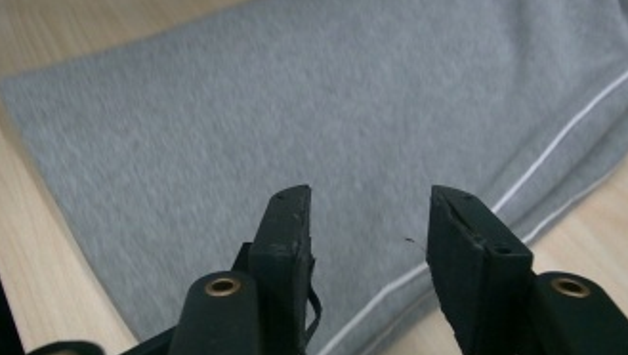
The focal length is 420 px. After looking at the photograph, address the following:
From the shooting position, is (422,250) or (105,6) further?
(105,6)

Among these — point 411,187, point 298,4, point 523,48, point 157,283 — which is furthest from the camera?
point 298,4

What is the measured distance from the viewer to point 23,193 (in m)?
0.21

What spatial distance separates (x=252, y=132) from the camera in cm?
22.2

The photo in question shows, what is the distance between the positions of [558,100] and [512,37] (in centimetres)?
4.7

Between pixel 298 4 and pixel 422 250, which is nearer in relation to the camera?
pixel 422 250

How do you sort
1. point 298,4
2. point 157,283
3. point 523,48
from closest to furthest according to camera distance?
point 157,283 → point 523,48 → point 298,4

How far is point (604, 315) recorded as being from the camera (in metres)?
0.06

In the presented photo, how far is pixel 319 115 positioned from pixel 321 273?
8.7cm

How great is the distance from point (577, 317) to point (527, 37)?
0.740 ft

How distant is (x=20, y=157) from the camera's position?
21.8 centimetres

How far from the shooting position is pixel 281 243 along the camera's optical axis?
72 mm

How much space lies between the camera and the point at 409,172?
206mm

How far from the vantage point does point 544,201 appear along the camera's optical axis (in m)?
0.20

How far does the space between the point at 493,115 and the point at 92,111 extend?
218 millimetres

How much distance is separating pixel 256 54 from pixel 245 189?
0.09 m

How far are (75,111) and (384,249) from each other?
0.596ft

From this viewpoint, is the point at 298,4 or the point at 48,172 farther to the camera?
the point at 298,4

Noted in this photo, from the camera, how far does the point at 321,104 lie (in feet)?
0.75

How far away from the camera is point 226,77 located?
24.5cm

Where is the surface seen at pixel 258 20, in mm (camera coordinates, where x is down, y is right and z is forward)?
(-100, -35, 269)

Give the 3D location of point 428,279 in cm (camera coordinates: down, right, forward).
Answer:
(4.5, 5.0, 17.8)

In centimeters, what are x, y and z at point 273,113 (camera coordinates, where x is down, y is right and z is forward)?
(-3.5, -2.1, 22.8)
